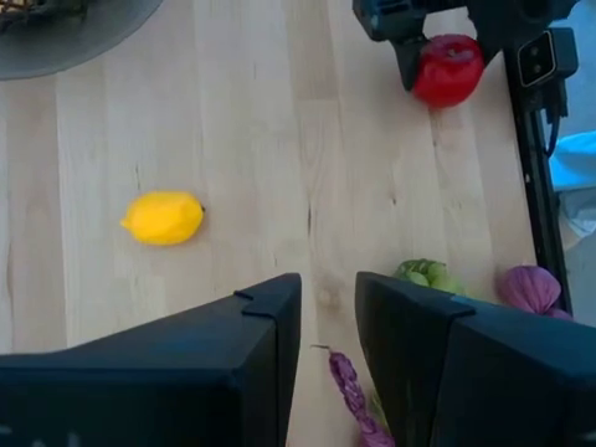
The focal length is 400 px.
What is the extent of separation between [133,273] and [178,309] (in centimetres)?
5.5

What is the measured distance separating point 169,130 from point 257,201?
115 millimetres

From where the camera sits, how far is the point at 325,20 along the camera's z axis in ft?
1.467

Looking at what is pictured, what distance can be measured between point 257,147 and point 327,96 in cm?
9.6

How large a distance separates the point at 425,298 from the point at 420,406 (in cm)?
1.9

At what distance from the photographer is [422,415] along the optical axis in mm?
71

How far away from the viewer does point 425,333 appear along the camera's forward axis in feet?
0.228

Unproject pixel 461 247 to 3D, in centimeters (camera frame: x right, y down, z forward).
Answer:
(17.4, 2.6, 43.2)

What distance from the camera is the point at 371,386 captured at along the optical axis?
1.296ft

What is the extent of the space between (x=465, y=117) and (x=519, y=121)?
61mm

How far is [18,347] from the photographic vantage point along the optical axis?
0.356 m

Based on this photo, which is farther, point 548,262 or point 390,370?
point 548,262

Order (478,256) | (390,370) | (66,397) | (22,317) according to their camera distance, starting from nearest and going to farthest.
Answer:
(66,397) < (390,370) < (22,317) < (478,256)

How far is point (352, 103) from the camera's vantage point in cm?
43.9

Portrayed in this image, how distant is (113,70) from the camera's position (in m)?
0.406

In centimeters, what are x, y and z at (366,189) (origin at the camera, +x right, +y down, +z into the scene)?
(7.2, -3.6, 42.7)

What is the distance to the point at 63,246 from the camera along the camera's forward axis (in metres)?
0.375

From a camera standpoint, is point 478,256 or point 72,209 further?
point 478,256

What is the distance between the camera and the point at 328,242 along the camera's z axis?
41.2 centimetres

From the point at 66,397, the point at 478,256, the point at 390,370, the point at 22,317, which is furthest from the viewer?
the point at 478,256

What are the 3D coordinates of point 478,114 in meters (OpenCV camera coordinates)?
(0.204, -0.123, 0.459)

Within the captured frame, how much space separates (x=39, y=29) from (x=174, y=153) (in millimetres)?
189
